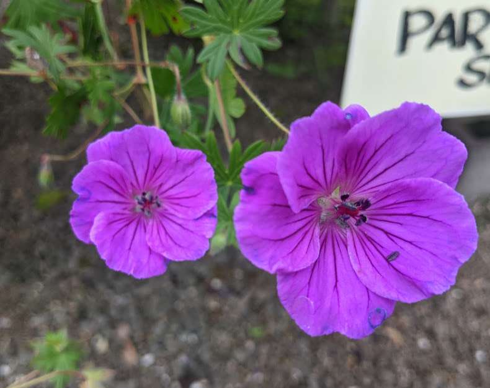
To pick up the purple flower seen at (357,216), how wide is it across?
Something like 4.2 cm.
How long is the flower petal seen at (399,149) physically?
I'd say 2.2 cm.
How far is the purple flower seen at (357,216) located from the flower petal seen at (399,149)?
My estimate is 1.7 cm.
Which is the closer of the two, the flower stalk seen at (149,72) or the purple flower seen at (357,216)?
That would be the purple flower.
